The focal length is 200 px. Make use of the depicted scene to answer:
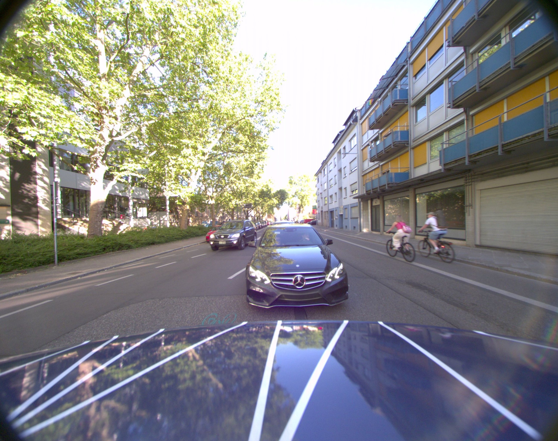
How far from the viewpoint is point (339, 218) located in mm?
30111

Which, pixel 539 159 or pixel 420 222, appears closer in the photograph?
pixel 539 159

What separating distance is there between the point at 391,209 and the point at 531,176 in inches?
392

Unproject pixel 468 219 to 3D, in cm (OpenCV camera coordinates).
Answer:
(876, -15, 908)

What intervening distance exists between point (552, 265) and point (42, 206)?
86.4ft

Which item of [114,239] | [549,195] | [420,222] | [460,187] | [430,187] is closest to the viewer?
[549,195]

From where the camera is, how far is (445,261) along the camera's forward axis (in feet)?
21.9

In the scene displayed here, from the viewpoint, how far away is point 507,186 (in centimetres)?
758

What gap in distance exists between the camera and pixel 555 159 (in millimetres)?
6145

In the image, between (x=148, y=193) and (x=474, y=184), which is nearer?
(x=474, y=184)

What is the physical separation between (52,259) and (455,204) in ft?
83.8

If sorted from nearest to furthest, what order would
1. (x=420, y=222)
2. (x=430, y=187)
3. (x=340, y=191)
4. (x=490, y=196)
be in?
(x=490, y=196)
(x=430, y=187)
(x=420, y=222)
(x=340, y=191)

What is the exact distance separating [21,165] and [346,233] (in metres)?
26.3

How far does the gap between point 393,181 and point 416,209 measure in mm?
2353

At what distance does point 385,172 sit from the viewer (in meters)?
16.3

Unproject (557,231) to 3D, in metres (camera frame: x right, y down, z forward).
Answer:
(8.84, 0.27, 6.24)

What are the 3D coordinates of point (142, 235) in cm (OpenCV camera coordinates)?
(-912, 85, 1302)

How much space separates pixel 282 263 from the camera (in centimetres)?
365

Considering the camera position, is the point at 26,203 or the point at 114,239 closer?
the point at 114,239

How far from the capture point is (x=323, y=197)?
41001mm

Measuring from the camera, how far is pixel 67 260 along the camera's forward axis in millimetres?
7955

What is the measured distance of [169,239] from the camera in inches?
600

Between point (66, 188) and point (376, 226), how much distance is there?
101ft
